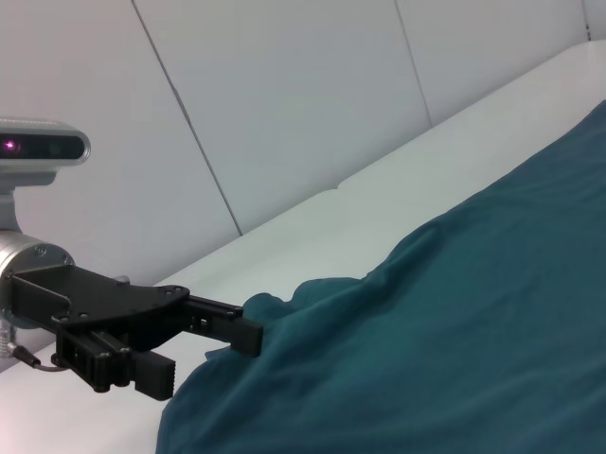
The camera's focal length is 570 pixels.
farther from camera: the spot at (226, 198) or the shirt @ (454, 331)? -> the spot at (226, 198)
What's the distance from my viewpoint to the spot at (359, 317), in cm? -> 50.1 centimeters
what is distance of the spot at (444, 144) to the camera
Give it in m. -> 0.864 meters
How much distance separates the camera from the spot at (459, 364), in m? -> 0.408 meters
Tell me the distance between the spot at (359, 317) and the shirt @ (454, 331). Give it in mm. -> 90 millimeters
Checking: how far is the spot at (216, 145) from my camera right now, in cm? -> 82.7 centimeters
